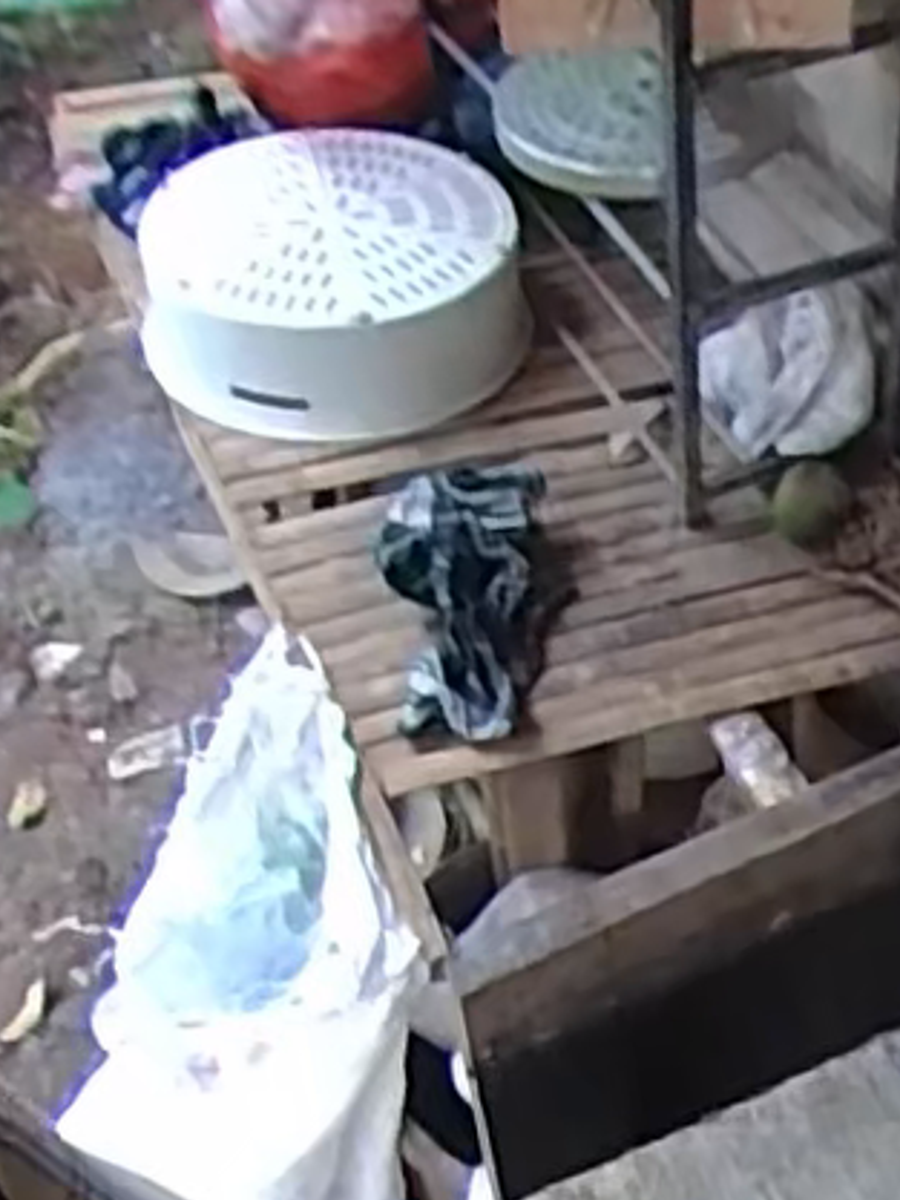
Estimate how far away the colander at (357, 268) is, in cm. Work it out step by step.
Edge pixels: (140, 324), (532, 324)
Physical size ≈ 33.0 cm
Apparent size = 532 − 140 = 392 px
Focal length ≈ 1620 px
Depth = focal length × physical size / apparent size = 1620 × 33.0 / 392 = 136.4 cm
